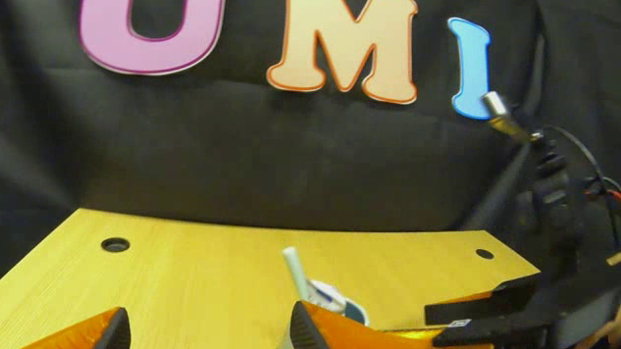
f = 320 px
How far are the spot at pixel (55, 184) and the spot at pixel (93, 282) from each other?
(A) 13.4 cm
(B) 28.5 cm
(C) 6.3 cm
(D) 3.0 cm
B
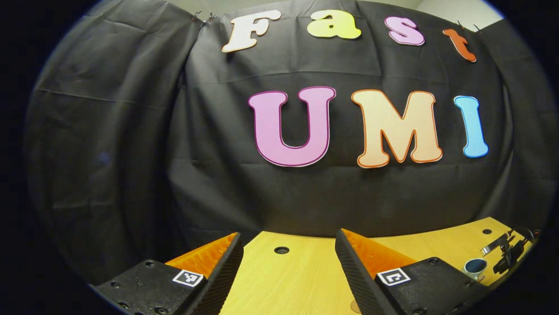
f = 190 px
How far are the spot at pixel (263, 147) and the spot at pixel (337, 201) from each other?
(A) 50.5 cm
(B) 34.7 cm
B
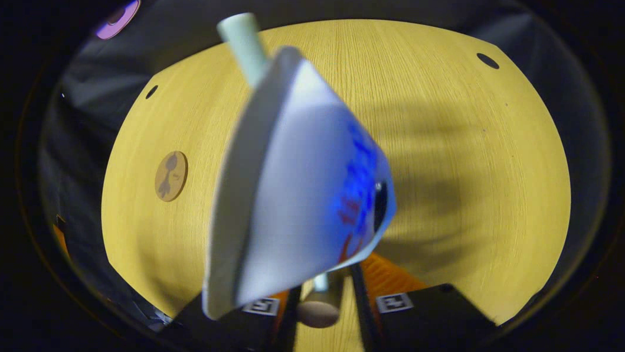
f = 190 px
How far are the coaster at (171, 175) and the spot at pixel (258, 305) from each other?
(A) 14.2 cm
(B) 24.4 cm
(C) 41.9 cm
B
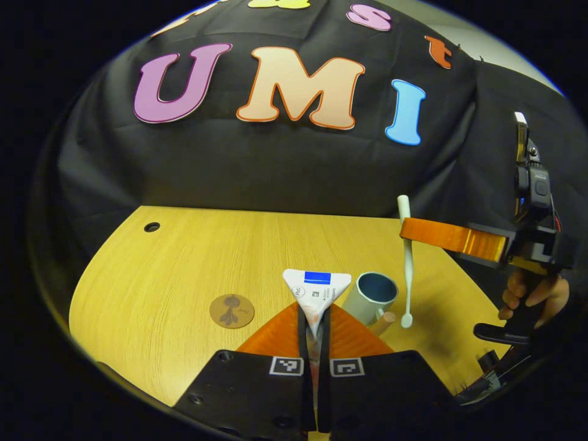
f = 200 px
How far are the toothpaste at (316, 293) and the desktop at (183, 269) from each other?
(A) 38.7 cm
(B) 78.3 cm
A
